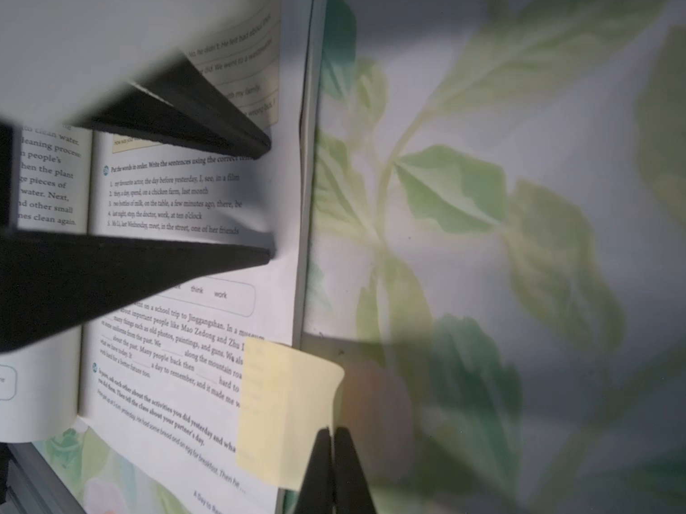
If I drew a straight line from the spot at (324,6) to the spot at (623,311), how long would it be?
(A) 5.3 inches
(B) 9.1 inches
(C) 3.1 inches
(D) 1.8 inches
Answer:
(A) 5.3 inches
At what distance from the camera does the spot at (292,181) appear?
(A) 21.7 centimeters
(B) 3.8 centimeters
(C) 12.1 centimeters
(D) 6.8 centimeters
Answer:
(C) 12.1 centimeters
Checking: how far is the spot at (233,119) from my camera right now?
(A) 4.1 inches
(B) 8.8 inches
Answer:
(A) 4.1 inches
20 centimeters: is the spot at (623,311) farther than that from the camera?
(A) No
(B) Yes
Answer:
(A) No
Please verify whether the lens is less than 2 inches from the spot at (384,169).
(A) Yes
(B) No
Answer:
(B) No
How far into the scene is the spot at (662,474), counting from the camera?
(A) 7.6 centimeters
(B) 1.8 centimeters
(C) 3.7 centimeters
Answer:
(A) 7.6 centimeters
